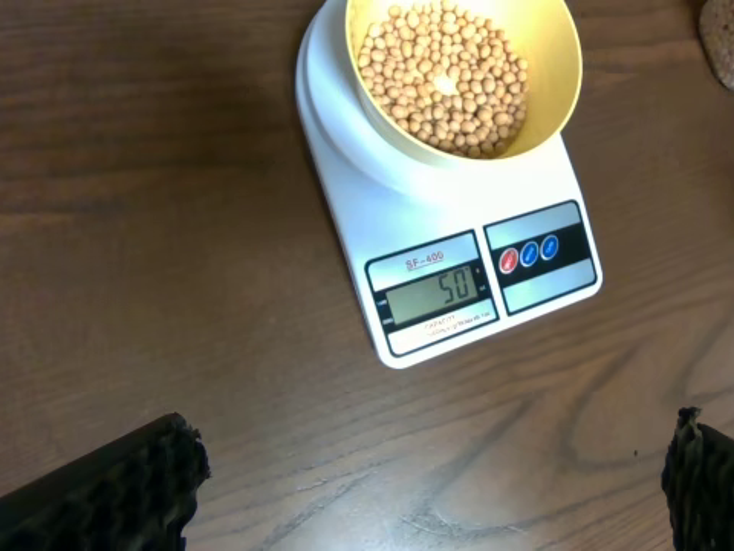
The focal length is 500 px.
How far in front of the tool tip does the button at (529,254) sit along the gripper's pointing direction, ignoring sideways offset? Use a full sentence.
Moving straight along its axis, the tool tip reaches the level of the button at (529,254) after 20.4 centimeters.

offset fingertips→the soybeans at (442,77), gripper frame, all three axes
Use a full sentence.
The end effector reaches the soybeans at (442,77) with its fingertips after moving 0.2 centimeters to the right, 5.1 centimeters up and 21.0 centimeters forward.

how far is the grey display at (438,291) in front of gripper along the direction its pointing
Use a full sentence.
The along-axis distance from the fingertips to the grey display at (438,291) works out to 17.6 centimeters.

In the left-right direction, how far is the button at (529,254) from the fingers? Use a full sentence.
I need to move sideways to line up with the button at (529,254), and the move is 5.5 centimeters to the right.

